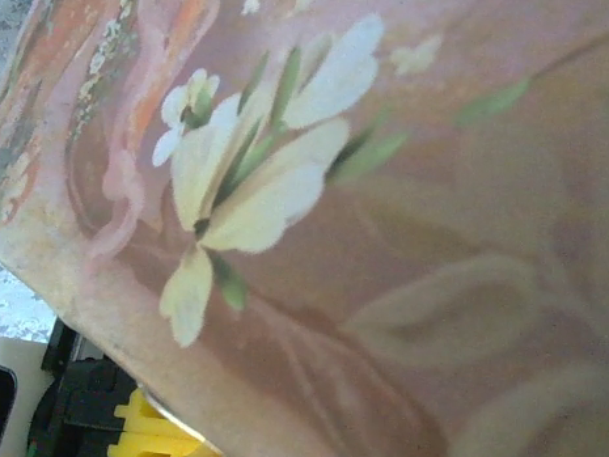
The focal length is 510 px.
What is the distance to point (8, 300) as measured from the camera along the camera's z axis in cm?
62.3

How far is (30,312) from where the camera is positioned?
640 millimetres

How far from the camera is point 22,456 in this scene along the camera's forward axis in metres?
0.147

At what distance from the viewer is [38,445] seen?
0.145 metres

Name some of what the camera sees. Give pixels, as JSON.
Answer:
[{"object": "pink flower-printed box", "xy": [431, 210]}]
